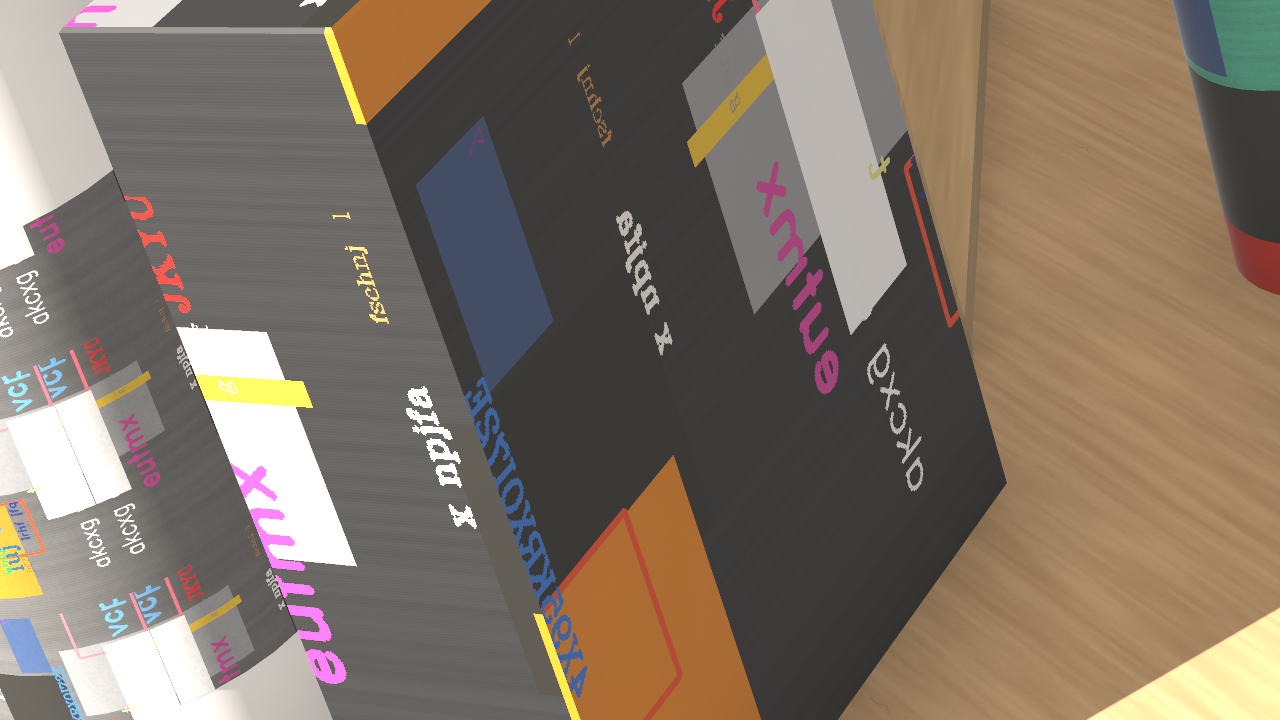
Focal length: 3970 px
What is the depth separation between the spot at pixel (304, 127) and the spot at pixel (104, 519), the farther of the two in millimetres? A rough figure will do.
Roughly 115 mm
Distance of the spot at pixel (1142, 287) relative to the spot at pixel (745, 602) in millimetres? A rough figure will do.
Roughly 188 mm
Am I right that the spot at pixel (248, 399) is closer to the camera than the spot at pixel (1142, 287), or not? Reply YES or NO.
YES
